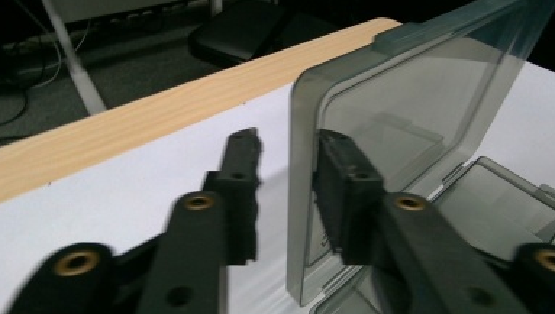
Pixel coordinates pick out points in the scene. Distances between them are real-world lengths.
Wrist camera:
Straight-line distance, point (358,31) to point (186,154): 0.40 m.
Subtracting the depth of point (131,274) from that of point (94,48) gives 1.55 m.
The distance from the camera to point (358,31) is 0.55 m.
